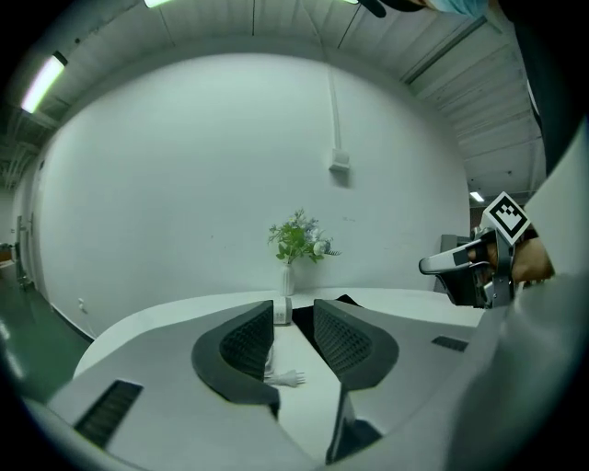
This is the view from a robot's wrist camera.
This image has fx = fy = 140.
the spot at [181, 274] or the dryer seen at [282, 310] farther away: The spot at [181, 274].
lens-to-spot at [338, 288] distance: 0.596 m.
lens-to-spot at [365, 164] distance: 0.656 m.
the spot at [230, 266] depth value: 0.521 m.
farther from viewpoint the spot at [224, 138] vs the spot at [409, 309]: The spot at [224, 138].
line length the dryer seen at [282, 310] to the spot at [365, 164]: 0.778 m.
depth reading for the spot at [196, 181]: 0.488 m.
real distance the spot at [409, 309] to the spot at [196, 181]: 0.965 m.
